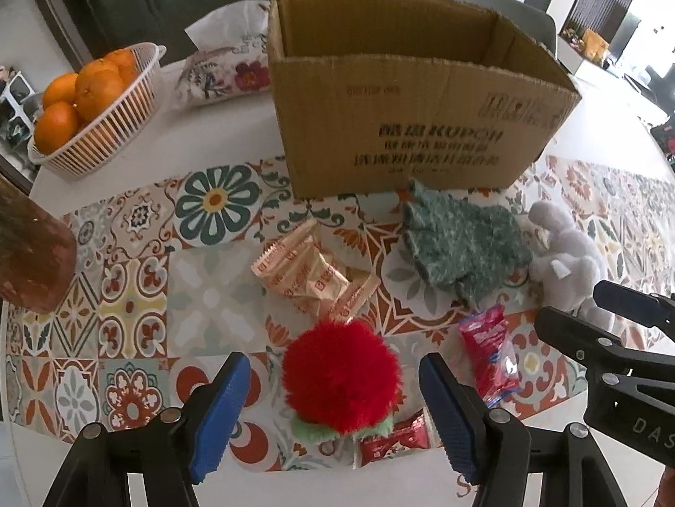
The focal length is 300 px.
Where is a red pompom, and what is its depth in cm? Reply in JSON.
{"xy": [339, 370], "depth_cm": 15.4}
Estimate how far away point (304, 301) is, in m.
0.220
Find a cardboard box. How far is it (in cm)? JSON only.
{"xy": [392, 89], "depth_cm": 14.7}
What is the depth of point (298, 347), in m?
0.172
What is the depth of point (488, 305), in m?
0.239
